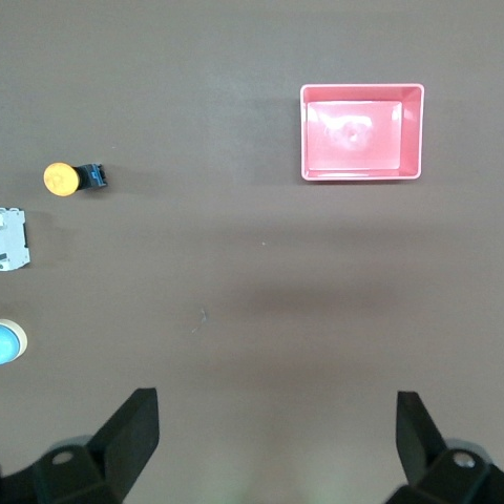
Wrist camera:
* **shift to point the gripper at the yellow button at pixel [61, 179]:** Left by 10.8 in / up by 4.4 in.
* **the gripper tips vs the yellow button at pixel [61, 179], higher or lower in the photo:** Lower.
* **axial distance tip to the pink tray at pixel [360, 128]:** 15.8 in.
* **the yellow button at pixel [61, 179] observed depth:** 18.6 in.
